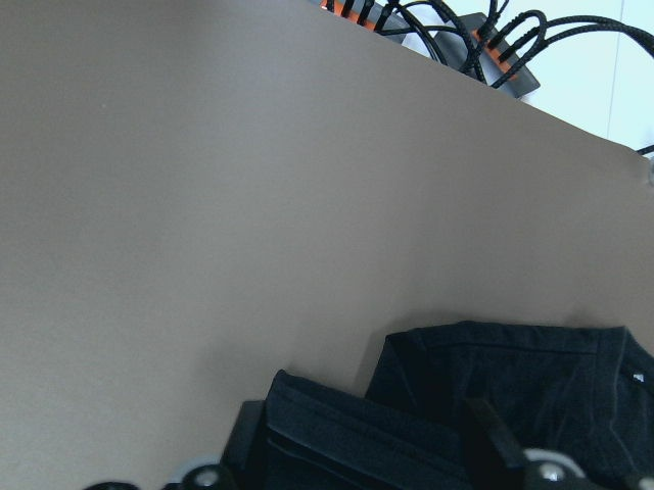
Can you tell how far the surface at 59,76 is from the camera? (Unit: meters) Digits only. 0.276
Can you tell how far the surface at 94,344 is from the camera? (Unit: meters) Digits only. 0.242
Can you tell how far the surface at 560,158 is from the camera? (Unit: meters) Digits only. 0.356
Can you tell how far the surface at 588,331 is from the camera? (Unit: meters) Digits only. 0.323
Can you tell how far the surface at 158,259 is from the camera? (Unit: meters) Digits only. 0.263
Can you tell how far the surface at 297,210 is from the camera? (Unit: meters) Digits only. 0.293
